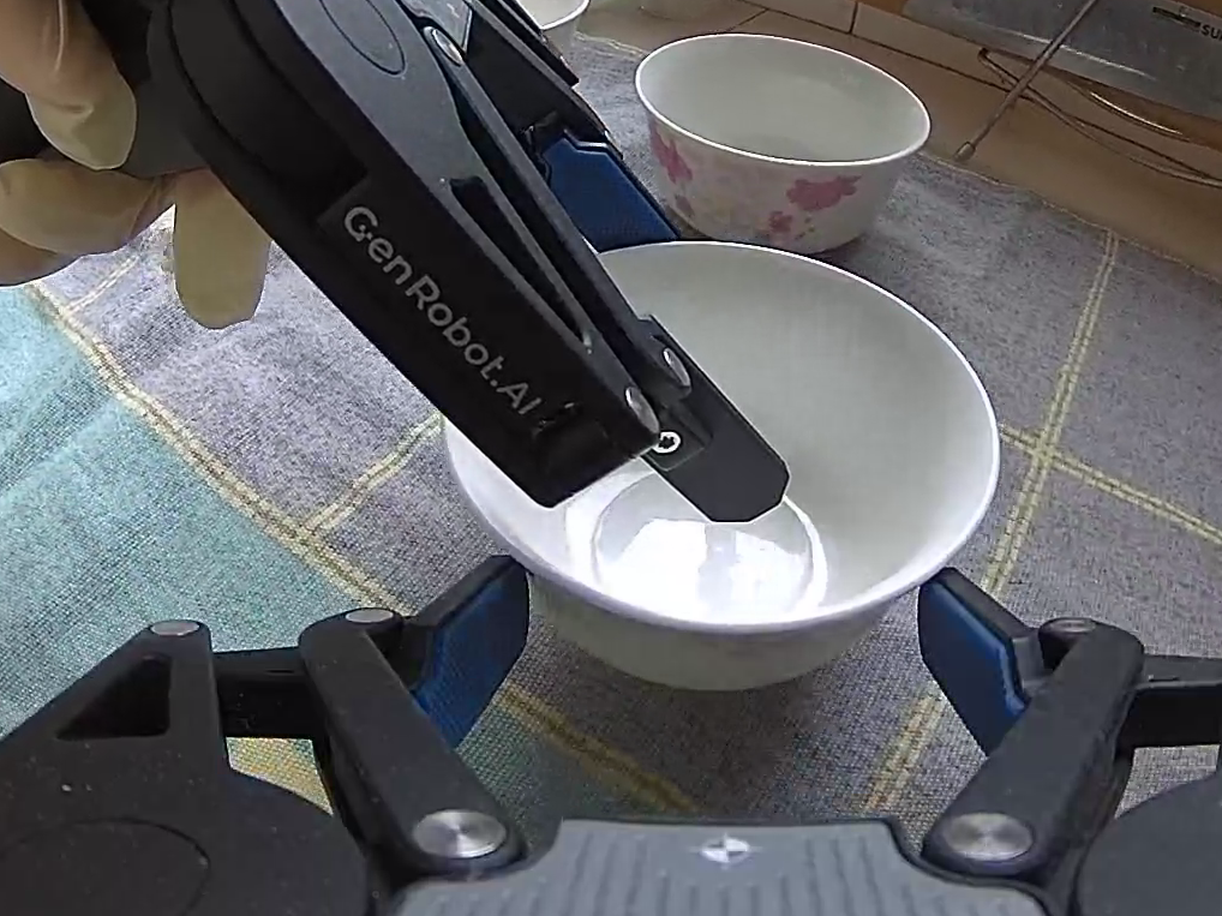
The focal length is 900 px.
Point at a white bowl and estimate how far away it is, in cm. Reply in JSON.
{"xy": [752, 160], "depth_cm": 27.7}
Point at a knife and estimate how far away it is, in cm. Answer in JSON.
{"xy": [1151, 46], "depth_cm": 35.1}
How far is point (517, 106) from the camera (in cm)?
18.9
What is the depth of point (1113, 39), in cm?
35.8
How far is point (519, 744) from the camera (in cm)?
18.1
